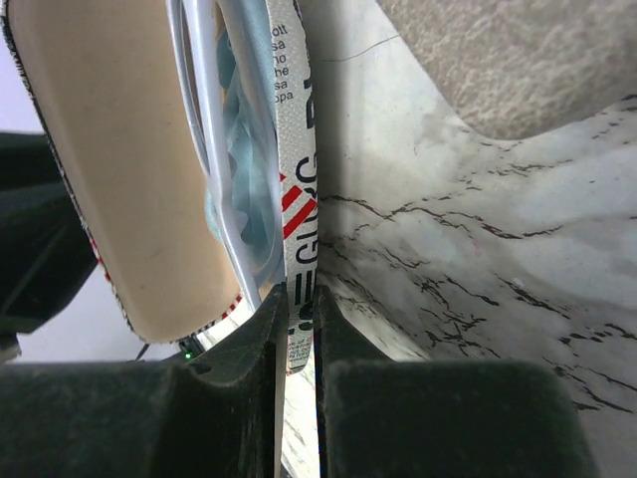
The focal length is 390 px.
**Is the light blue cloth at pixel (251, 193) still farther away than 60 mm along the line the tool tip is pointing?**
no

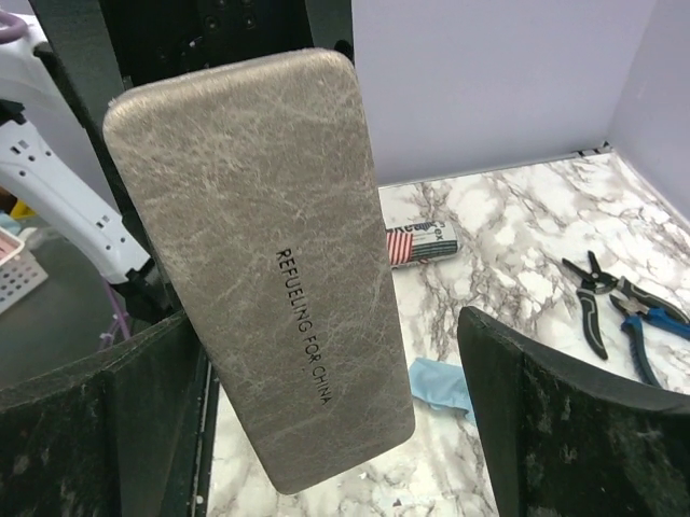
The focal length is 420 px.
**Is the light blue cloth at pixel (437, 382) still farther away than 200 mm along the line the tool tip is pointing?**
no

